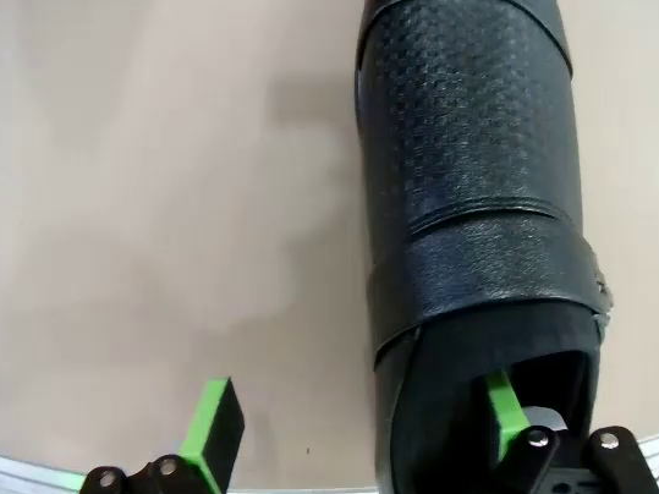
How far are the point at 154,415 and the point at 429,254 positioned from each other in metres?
0.17

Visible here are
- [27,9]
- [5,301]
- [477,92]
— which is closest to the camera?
[477,92]

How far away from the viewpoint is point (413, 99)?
123mm

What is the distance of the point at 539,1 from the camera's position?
0.414 feet

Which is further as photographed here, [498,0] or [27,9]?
[27,9]

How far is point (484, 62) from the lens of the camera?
118mm

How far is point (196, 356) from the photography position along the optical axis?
194mm

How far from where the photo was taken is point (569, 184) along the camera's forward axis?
0.392 ft

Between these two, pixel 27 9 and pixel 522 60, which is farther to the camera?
pixel 27 9

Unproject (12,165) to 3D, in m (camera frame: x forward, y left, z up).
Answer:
(0.168, 0.149, 0.038)

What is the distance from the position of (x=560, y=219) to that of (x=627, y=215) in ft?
0.37

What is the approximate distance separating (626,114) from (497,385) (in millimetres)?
155

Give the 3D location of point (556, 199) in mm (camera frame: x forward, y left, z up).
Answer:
(114, -64, 14)

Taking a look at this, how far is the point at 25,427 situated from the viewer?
0.668ft

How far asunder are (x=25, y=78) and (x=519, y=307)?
215 mm

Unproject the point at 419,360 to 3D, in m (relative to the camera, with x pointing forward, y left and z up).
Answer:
(0.105, -0.022, -0.028)

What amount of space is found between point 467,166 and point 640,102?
13.7cm

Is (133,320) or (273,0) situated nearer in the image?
(273,0)

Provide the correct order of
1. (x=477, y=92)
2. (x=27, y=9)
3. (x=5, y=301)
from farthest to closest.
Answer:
(x=5, y=301)
(x=27, y=9)
(x=477, y=92)

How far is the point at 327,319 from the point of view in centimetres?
19.2

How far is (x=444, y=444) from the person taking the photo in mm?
111

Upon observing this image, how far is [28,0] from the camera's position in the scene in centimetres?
14.9

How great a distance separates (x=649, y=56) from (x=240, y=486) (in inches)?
12.28
